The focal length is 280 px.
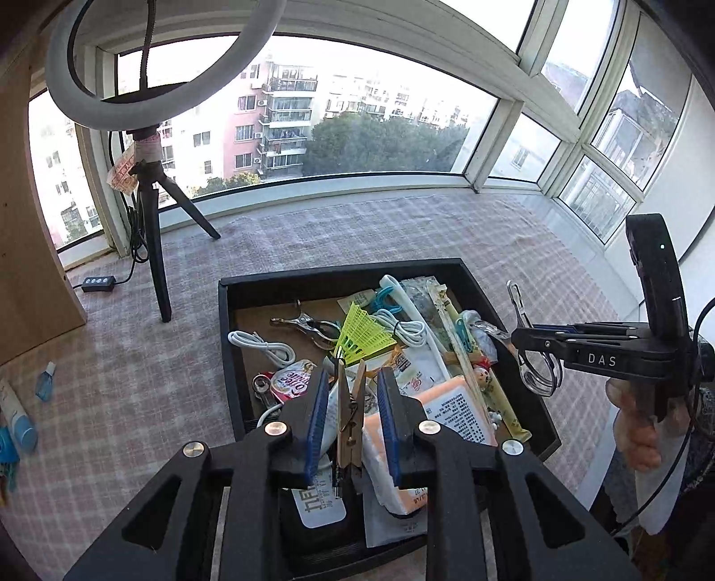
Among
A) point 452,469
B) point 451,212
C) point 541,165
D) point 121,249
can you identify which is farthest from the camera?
point 541,165

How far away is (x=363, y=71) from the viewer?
1.166 ft

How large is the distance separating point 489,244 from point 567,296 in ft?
0.84

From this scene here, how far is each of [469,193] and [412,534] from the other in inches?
31.78

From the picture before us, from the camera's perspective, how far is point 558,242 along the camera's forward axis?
0.72 metres

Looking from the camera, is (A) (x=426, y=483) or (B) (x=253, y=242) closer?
(A) (x=426, y=483)

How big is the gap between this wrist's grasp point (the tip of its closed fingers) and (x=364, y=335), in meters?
0.14

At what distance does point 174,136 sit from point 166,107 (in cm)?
17.9

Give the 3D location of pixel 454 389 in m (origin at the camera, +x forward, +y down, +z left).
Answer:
(0.221, 0.076, -0.088)

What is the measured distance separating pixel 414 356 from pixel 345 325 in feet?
0.26

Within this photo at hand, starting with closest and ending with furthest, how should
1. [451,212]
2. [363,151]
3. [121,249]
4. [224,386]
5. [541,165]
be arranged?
1. [224,386]
2. [121,249]
3. [363,151]
4. [451,212]
5. [541,165]

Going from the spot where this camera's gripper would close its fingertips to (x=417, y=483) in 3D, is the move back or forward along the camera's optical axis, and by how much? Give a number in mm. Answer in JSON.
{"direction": "back", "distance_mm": 68}

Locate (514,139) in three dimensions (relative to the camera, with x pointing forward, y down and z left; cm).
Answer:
(69.3, -55.8, -54.9)

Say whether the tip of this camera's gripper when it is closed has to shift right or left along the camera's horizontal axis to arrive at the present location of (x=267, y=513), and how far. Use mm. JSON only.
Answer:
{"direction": "left", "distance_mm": 18}

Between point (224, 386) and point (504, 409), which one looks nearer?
point (224, 386)

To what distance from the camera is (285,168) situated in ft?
1.49

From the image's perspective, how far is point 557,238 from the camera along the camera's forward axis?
0.74 m

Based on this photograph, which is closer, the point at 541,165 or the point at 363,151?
the point at 363,151

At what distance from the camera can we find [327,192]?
500 millimetres

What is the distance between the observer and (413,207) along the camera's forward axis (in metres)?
0.56

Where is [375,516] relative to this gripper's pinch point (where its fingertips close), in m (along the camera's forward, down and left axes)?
(0.045, 0.141, -0.018)

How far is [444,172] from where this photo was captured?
0.68m

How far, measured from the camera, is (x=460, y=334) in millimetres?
322

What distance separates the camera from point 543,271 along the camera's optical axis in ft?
1.84

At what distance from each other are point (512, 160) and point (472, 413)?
98.6 centimetres

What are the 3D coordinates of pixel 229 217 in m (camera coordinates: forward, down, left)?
(0.413, -0.143, 0.207)

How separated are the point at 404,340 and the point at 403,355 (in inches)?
0.87
